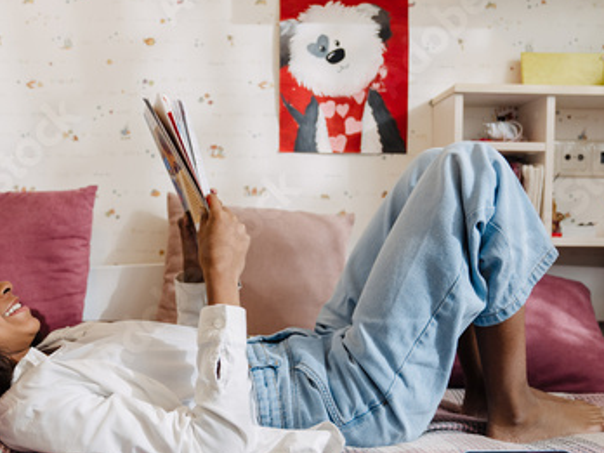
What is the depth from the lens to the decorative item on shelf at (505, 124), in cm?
209.6
